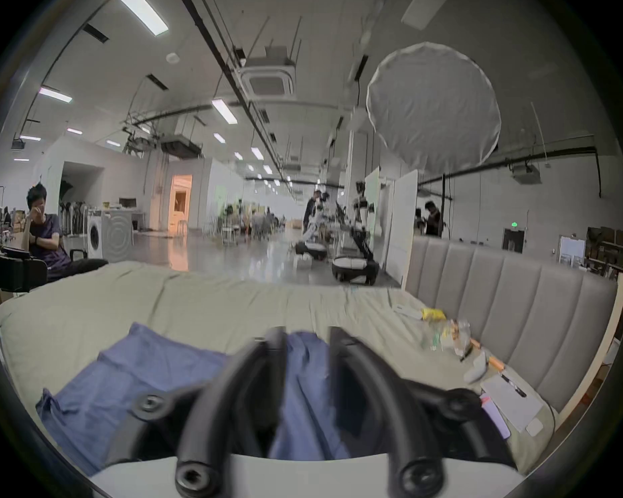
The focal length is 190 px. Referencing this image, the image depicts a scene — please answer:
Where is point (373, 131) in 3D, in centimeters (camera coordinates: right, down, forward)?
(218.7, -410.5, 560.3)

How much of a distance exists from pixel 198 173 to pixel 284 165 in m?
3.558

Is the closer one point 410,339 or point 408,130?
point 410,339

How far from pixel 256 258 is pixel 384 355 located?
3.687 metres

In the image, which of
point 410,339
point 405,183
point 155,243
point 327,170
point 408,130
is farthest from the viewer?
point 327,170

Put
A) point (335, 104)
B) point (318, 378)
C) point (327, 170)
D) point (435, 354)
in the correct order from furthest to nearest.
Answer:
point (327, 170)
point (335, 104)
point (435, 354)
point (318, 378)

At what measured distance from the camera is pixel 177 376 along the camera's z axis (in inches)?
11.50

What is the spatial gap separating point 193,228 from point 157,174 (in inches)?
106.98

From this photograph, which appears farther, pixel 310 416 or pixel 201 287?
pixel 201 287

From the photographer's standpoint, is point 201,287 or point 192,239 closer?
point 201,287

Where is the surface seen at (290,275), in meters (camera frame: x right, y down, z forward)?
(-0.336, 0.420, 3.003)

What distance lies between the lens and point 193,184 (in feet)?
20.029

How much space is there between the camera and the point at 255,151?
6.843 metres

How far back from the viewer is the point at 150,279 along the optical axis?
0.752 m

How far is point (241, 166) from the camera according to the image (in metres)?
7.228

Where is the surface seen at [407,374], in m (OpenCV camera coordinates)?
(0.254, 0.332, 0.390)

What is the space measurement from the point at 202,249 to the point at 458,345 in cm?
479.8

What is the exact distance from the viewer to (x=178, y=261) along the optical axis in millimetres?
2952

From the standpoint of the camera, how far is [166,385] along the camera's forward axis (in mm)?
255

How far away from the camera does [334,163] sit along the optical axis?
279.88 inches

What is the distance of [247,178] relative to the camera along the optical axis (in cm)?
713.3

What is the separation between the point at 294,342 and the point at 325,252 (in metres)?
3.703

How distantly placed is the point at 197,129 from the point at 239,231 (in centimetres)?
444.2
